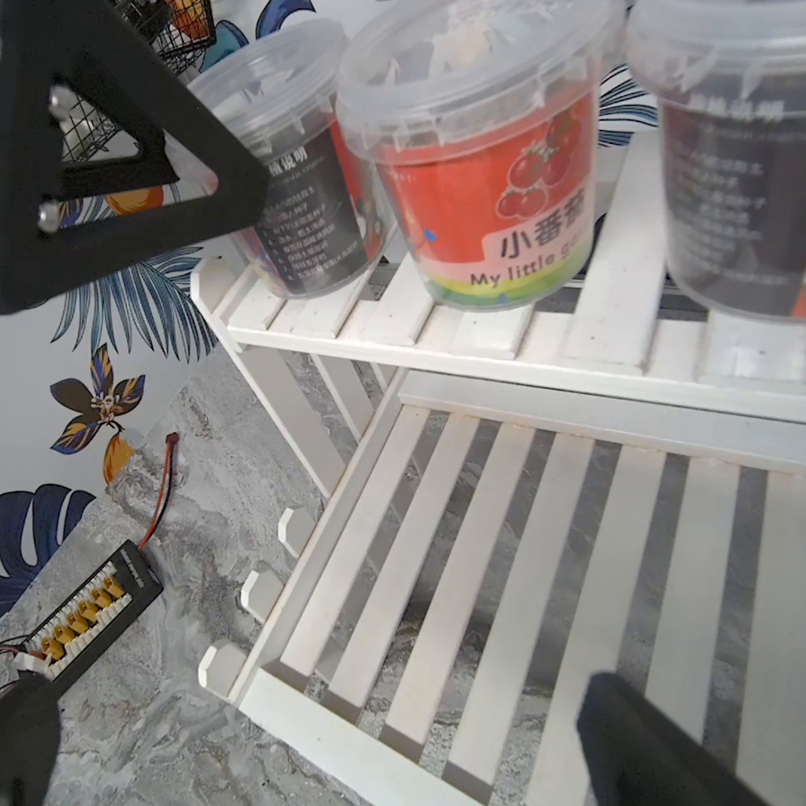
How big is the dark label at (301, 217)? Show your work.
Real size ≈ 4.7 cm
Edge pixels: (281, 155), (325, 290)
Apparent size = √((325 - 281)² + (290 - 155)²) = 142 px
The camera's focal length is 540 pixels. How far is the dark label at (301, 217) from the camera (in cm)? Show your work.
Depth = focal length · real size / apparent size = 540 · 4.7 / 142 = 17.9 cm
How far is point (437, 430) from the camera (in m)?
0.392
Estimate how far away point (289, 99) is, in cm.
16.2
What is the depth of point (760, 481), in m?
0.254
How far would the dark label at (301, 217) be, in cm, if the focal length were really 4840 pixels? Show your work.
Depth = focal length · real size / apparent size = 4840 · 4.7 / 142 = 160.2 cm
